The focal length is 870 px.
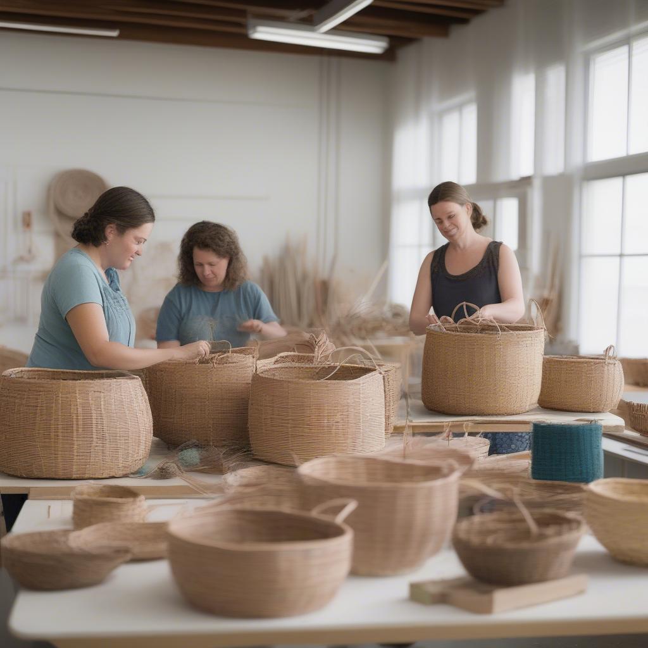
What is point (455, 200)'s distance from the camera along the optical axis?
3205mm

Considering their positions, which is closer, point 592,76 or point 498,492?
point 498,492

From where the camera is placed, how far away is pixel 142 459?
2146 millimetres

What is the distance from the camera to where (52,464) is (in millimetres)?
2045

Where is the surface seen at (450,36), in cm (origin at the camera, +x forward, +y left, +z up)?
(654, -96, 217)

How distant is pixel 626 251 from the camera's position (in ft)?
15.3

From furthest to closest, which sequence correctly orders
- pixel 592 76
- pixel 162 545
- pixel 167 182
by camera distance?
pixel 167 182
pixel 592 76
pixel 162 545

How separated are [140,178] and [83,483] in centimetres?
539

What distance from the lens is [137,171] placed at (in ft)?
23.0

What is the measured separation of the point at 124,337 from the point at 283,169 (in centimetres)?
507

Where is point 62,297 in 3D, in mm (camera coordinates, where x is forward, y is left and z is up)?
(2297, 691, 70)

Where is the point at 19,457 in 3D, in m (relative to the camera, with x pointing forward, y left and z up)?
(2.06, 0.72, -0.32)

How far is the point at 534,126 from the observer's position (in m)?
5.34

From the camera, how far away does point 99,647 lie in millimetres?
1236

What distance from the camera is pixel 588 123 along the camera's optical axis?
490 cm

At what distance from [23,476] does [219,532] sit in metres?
0.83

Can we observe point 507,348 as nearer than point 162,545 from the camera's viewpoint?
No

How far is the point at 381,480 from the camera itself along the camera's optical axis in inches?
64.1

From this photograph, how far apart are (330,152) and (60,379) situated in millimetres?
5562

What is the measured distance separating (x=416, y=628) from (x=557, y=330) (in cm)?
409

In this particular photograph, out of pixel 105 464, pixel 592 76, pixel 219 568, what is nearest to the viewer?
pixel 219 568

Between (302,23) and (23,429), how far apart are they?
464 centimetres

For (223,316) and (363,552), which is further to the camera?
(223,316)
